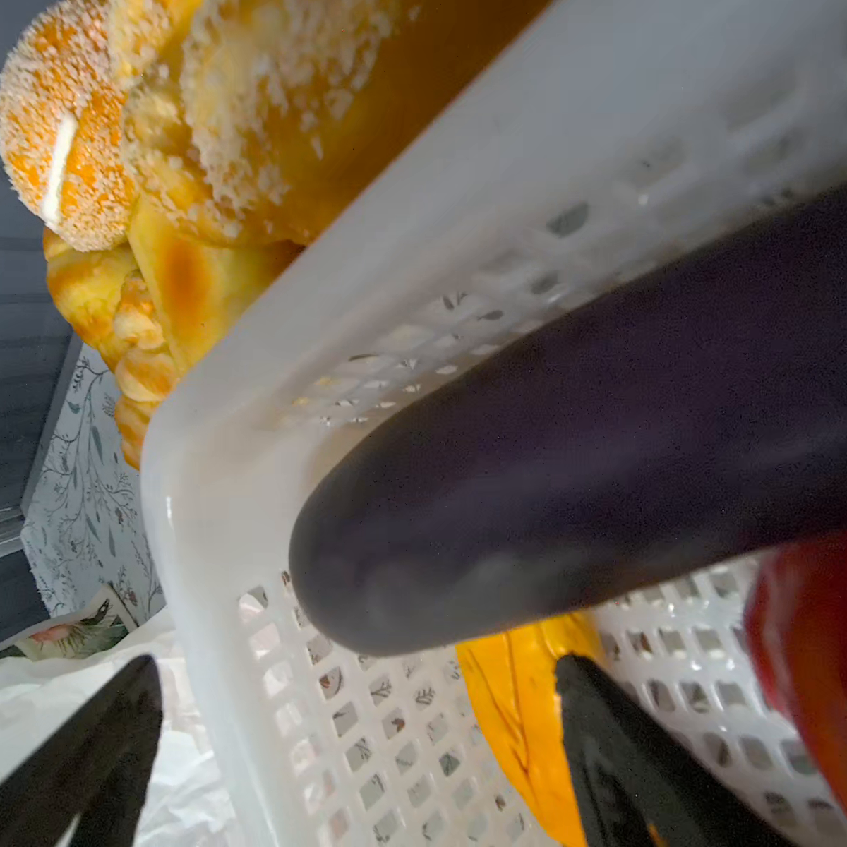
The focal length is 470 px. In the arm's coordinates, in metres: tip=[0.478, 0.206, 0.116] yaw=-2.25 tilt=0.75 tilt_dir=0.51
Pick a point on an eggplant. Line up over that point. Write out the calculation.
Eggplant: pixel (822, 377)
Spot straight below the gripper: (411, 635)
Gap right in the picture ≈ 0.059 m
Gap up in the picture ≈ 0.061 m
Picture right, in the arm's axes = (cos(yaw), sin(yaw)) = (cos(-2.25), sin(-2.25)) = (-0.628, -0.778)
Picture up, in the arm's axes = (-sin(yaw), cos(yaw)) = (0.778, -0.628)
Move = gap right * picture right + gap up * picture up = 0.059 * (-0.628, -0.778) + 0.061 * (0.778, -0.628) = (0.010, -0.084) m
Goal = tip + move = (0.478, 0.206) + (0.010, -0.084) = (0.488, 0.122) m
Distance to move = sqrt(0.010^2 + (-0.084)^2) = 0.085 m
Lined up already (within 0.02 m)? 0.085 >= 0.02, so no
